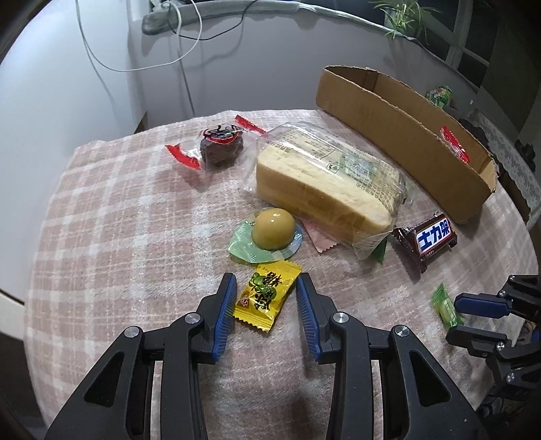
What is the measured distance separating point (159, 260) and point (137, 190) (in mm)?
75

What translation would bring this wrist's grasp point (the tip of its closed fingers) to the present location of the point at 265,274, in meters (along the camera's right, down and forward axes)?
(0.000, -0.005, -0.008)

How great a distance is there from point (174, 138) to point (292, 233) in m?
0.166

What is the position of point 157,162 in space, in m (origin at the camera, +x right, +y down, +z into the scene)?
(-0.107, -0.060, 0.176)

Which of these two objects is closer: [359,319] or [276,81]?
[359,319]

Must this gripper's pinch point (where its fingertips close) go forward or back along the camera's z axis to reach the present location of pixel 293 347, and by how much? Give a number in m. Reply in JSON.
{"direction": "back", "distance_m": 0.030}

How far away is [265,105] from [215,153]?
1.779 feet

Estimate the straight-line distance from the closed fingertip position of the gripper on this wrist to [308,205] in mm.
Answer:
54

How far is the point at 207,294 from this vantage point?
0.381 feet

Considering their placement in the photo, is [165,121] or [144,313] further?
[165,121]

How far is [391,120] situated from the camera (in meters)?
0.169

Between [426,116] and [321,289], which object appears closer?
[321,289]

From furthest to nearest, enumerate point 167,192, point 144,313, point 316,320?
1. point 167,192
2. point 144,313
3. point 316,320

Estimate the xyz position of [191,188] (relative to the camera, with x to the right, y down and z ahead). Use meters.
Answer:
(-0.062, -0.030, 0.162)

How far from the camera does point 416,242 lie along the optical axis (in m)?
0.125

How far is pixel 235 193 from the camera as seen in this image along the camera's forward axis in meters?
0.160

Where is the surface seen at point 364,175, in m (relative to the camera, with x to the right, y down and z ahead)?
(0.069, -0.035, 0.132)

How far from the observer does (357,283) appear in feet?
0.407

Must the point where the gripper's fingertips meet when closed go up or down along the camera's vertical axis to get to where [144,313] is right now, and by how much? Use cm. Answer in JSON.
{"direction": "down", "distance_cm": 2.0}

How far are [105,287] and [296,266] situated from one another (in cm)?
13.5

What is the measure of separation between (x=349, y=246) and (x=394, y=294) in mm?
50

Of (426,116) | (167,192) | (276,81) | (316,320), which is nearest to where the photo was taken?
(316,320)

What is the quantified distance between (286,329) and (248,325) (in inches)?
0.86

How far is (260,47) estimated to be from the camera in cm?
42.4

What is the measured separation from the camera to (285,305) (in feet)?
0.377

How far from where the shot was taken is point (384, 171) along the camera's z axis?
138mm

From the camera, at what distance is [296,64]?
1.583ft
